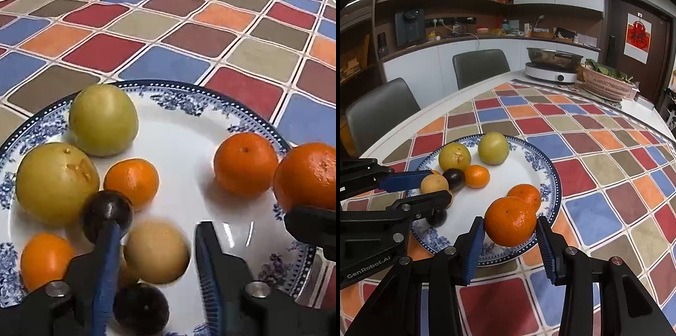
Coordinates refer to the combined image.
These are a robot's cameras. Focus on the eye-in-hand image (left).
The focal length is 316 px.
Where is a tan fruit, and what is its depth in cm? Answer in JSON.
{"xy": [156, 251], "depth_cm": 10.3}
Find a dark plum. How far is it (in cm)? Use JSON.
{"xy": [142, 308], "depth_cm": 13.1}
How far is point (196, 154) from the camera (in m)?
0.218
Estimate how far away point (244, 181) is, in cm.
17.9
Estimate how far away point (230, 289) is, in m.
0.080
